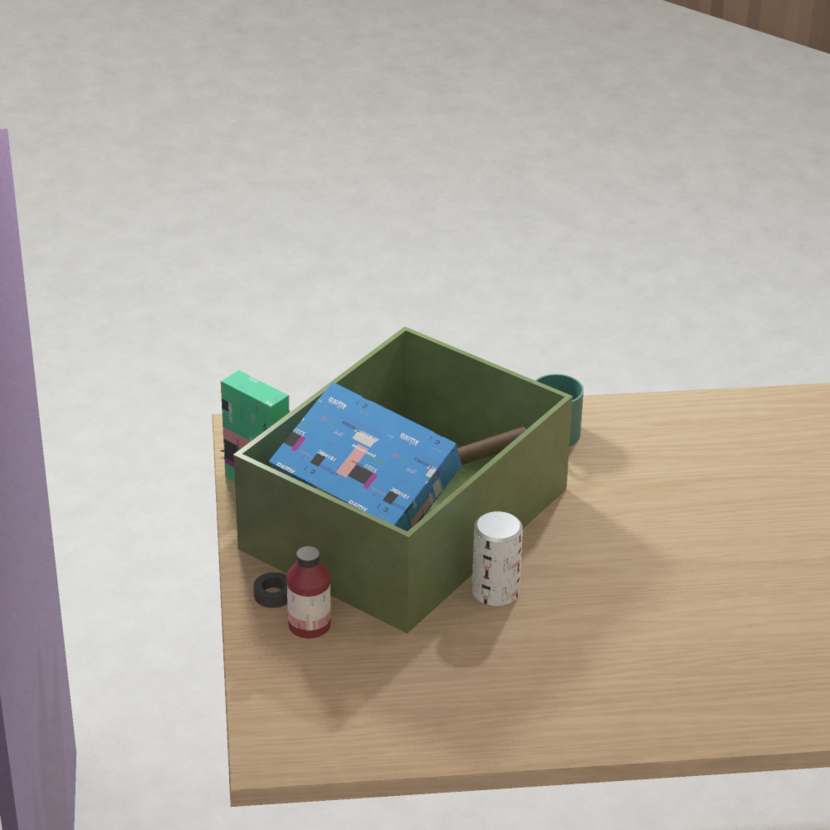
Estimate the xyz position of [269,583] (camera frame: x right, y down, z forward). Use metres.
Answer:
(-0.203, 0.235, 3.058)

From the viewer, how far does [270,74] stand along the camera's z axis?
19.249 feet

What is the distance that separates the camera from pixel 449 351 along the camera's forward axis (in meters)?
3.251

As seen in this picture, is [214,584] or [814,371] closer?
[214,584]

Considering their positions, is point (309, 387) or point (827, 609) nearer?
point (827, 609)

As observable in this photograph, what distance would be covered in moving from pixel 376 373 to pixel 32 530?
0.553 meters

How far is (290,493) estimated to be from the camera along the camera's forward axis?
2998mm

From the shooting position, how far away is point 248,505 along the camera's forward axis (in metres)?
3.068

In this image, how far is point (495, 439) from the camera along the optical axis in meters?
3.143

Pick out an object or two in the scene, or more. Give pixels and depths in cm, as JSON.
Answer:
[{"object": "can", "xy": [496, 559], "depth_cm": 298.3}, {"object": "bottle", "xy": [309, 595], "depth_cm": 293.5}]

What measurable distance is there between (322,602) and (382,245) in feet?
7.589

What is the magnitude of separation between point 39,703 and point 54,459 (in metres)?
1.412

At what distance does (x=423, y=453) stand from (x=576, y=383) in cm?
41.3

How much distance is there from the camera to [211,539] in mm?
4281

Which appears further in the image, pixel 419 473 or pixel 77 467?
pixel 77 467

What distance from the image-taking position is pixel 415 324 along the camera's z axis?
4901 millimetres

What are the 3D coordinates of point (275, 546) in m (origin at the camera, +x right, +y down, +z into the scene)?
(-0.196, 0.185, 3.076)

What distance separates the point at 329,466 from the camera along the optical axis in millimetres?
3024
